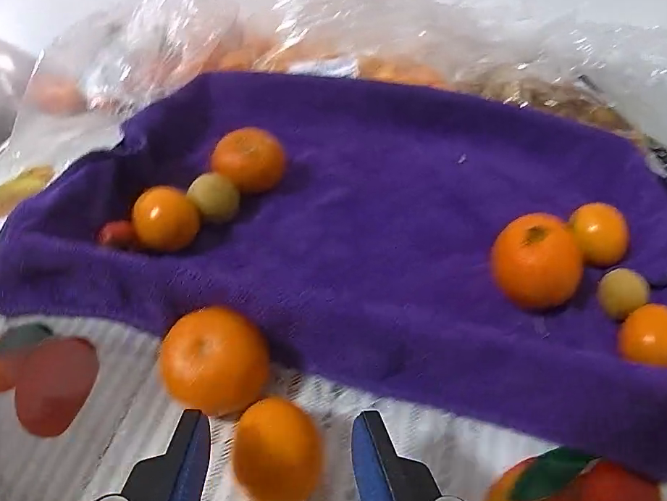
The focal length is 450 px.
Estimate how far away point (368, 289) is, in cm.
19.5
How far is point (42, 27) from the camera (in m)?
0.460
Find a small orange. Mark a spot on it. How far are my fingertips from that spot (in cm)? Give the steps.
Where the fingertips would meet: at (284, 432), depth ~ 12.9 cm
Small orange: at (277, 452), depth ~ 13.0 cm
Forward = object depth - fingertip depth = 13.0 - 12.9 = 0.1 cm
Right of the fingertips ~ -0.2 cm
Down from the fingertips ~ 0.6 cm
Straight-line distance = sqrt(forward**2 + right**2 + down**2) = sqrt(0.1**2 + (-0.2)**2 + 0.6**2) = 0.6 cm
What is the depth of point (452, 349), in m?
0.140
